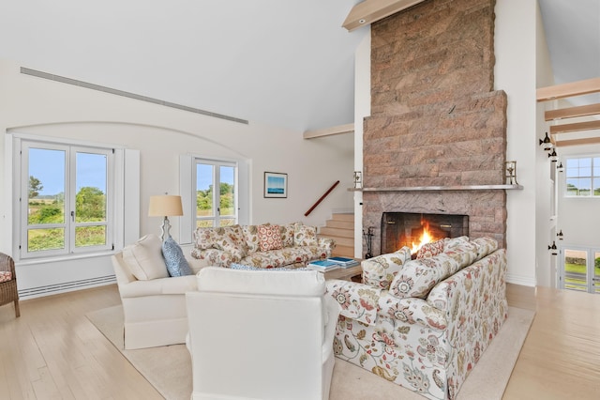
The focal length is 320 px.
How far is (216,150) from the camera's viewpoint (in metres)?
5.99

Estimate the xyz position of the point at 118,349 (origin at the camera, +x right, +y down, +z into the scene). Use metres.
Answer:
(-1.54, 1.27, 2.69)

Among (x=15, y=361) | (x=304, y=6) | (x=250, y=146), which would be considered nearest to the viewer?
(x=15, y=361)

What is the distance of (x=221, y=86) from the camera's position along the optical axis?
5488 millimetres

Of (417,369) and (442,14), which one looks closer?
(417,369)

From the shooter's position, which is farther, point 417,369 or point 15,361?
point 15,361

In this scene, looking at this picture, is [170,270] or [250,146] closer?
[170,270]

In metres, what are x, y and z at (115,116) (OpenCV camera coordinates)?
(-2.68, -1.21, 4.62)

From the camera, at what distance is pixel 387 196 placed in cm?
560

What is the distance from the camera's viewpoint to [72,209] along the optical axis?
4453 mm

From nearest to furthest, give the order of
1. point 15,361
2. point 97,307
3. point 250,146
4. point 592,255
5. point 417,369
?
point 417,369 < point 15,361 < point 97,307 < point 250,146 < point 592,255

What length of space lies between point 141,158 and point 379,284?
4.27 m

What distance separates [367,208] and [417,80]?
233 centimetres

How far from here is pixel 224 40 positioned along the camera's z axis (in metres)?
4.82

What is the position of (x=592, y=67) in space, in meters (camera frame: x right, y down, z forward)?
(4.93, -2.23, 5.34)

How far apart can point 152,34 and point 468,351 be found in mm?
4996

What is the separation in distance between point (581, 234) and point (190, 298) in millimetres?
10741

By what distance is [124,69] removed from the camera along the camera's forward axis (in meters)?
4.47

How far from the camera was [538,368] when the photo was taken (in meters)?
2.40

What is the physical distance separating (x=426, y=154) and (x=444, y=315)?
371cm

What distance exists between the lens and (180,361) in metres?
2.49

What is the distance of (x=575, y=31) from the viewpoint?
4762 mm

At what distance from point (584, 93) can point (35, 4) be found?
6576mm
